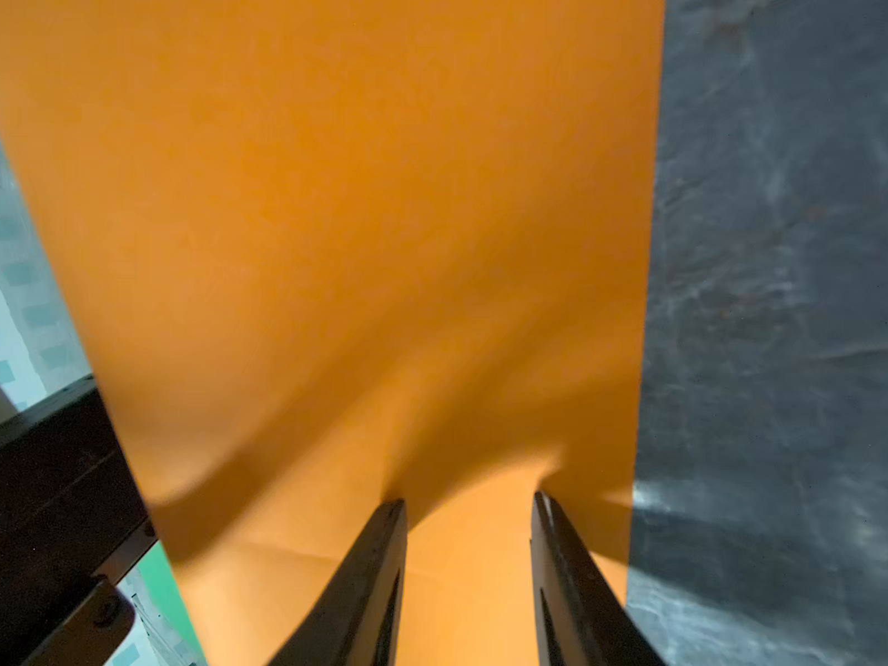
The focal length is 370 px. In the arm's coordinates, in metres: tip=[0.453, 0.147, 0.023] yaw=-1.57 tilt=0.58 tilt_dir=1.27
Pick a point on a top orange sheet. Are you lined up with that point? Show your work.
Top orange sheet: at (340, 197)
Going straight down, the gripper lands at: (479, 516)
Offset right in the picture ≈ -0.021 m
Offset up in the picture ≈ 0.077 m
Picture right, in the arm's axes = (cos(yaw), sin(yaw)) = (cos(-1.57), sin(-1.57)) = (0.001, -1.000)
Picture up, in the arm's axes = (-sin(yaw), cos(yaw)) = (1.000, 0.001)
Move = offset right · picture right + offset up · picture up = -0.021 · (0.001, -1.000) + 0.077 · (1.000, 0.001) = (0.077, 0.021) m
Target = tip + move = (0.453, 0.147) + (0.077, 0.021) = (0.530, 0.168) m
Distance to move = √(0.077² + 0.021²) = 0.080 m
Lined up (within 0.02 m)? 0.080 ≥ 0.02, so no
